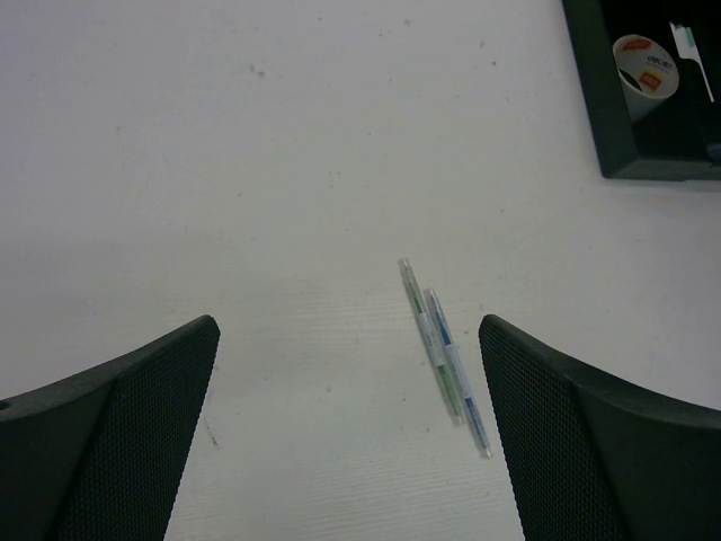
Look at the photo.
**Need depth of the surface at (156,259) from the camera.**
36 centimeters

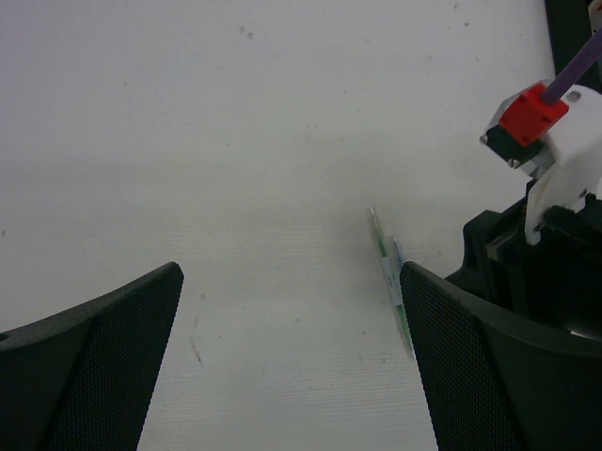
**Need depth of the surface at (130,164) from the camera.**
36 centimeters

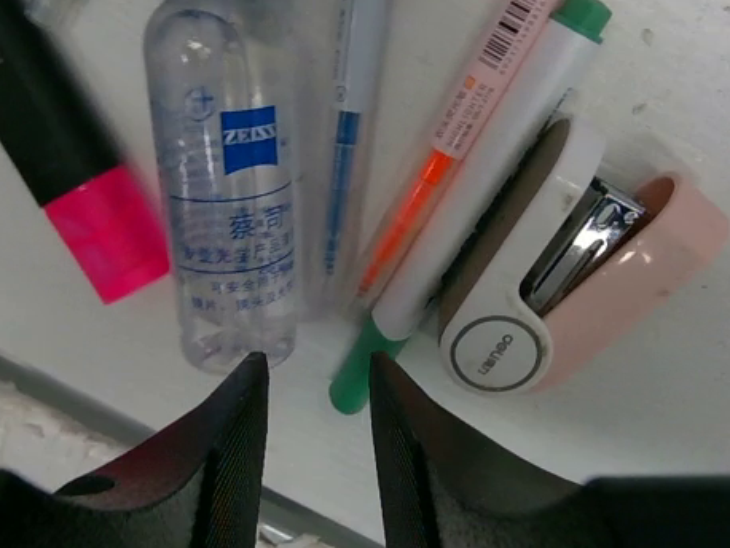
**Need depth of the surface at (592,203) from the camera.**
14 centimeters

